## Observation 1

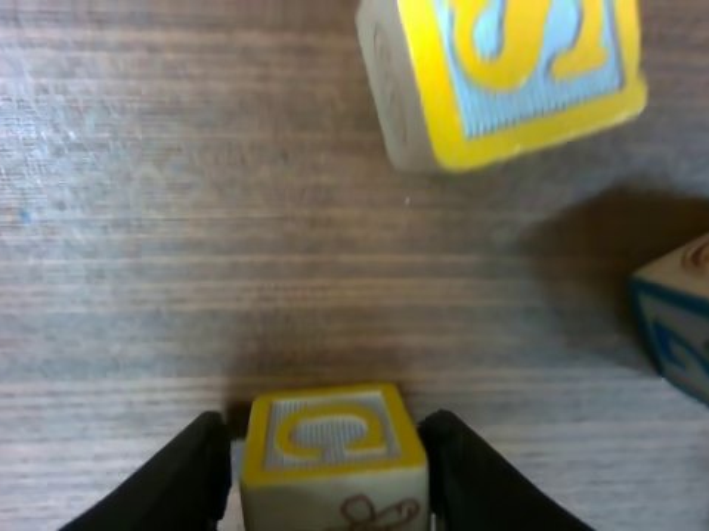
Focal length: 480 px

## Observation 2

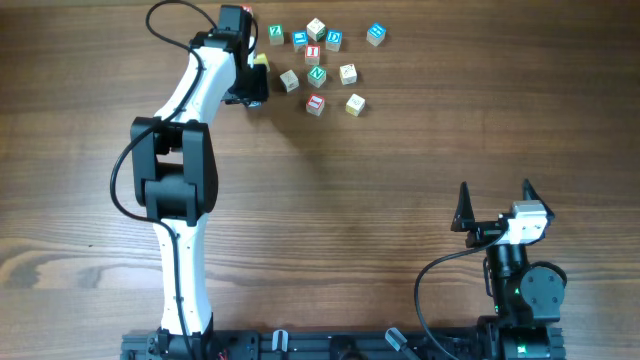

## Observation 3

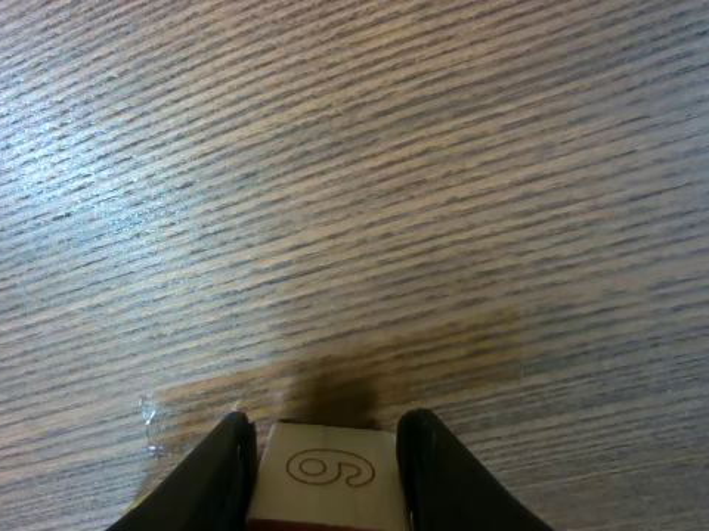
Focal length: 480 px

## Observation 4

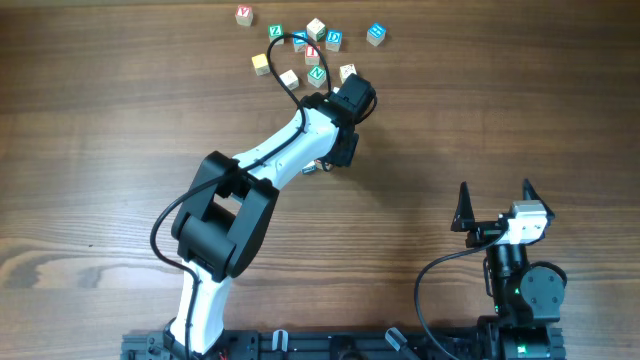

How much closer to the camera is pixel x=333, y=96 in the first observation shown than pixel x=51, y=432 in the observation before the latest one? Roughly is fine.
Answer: 0.03 m.
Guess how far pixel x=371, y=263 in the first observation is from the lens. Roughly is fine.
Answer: Roughly 0.10 m.
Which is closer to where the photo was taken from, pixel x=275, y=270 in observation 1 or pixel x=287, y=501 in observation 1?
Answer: Pixel x=287, y=501 in observation 1.
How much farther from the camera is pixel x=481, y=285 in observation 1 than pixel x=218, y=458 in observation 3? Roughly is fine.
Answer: 0.03 m.
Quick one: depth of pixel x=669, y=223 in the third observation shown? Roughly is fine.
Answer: Roughly 0.10 m.
